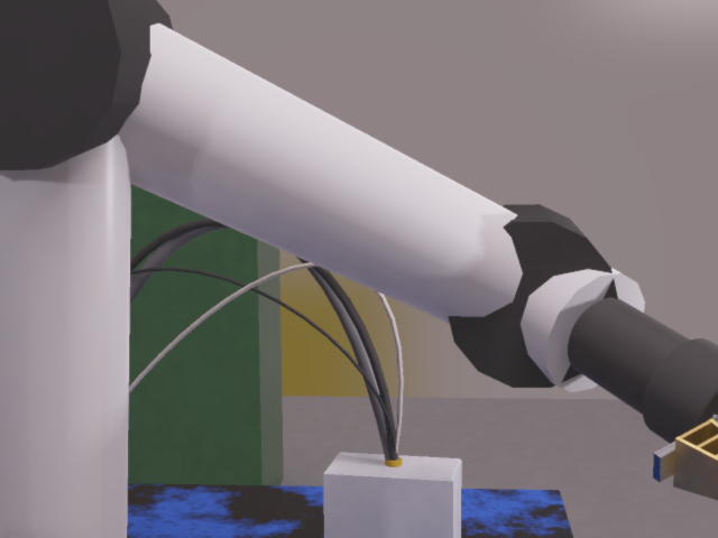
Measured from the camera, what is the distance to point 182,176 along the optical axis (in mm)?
627

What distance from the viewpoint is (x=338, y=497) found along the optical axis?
3.221 ft

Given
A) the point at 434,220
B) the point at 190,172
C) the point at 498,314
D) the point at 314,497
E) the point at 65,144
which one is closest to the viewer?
the point at 65,144

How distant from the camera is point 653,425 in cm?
68.9

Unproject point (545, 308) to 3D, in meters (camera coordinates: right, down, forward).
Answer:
(0.117, 0.025, 0.741)

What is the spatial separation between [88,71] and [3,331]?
0.139 metres

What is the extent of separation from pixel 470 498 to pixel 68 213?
0.773 m

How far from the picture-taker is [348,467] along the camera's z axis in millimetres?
990

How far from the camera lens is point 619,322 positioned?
0.723m

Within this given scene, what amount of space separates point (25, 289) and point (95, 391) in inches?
2.55

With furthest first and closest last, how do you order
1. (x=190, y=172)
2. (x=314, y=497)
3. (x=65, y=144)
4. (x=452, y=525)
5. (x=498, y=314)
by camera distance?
(x=314, y=497) > (x=452, y=525) > (x=498, y=314) > (x=190, y=172) > (x=65, y=144)

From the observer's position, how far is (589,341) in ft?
2.392

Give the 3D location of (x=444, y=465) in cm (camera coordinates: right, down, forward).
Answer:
(7.2, 16.5, 99.4)

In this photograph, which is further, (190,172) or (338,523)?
(338,523)

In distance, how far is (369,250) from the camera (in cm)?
69.5

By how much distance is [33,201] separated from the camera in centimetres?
57.7

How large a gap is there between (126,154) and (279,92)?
0.101 meters

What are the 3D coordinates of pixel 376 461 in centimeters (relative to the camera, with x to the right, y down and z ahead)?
(1.5, 16.4, 100.7)

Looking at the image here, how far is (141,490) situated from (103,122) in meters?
0.804

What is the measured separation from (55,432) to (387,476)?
42.2 cm

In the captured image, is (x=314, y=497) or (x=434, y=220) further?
(x=314, y=497)

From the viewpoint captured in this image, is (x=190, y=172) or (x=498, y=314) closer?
(x=190, y=172)

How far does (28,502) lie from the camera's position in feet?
1.968
